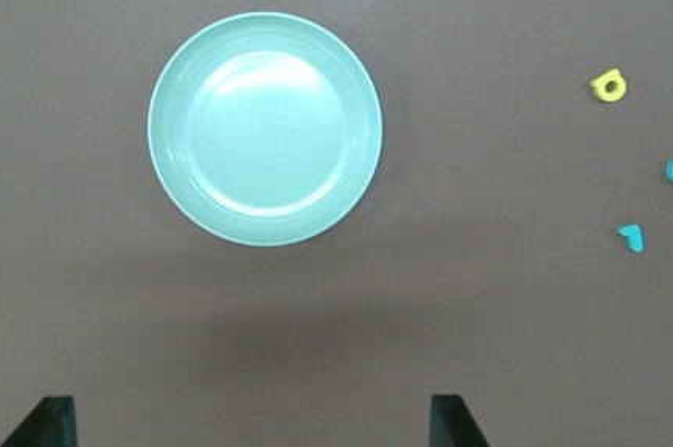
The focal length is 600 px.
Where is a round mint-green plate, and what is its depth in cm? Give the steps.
Location: (265, 110)
Opposite edges: (182, 46), (347, 210)
Span in pixels = sqrt((347 - 182)^2 + (210 - 46)^2) = 233 px
Actual span ≈ 19.6 cm
Distance from the camera = focal length * actual span / span in pixels = 600 * 19.6 / 233 = 50.5 cm
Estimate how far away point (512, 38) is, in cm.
52.1
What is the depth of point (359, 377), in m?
0.555
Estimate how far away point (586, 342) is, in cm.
55.1
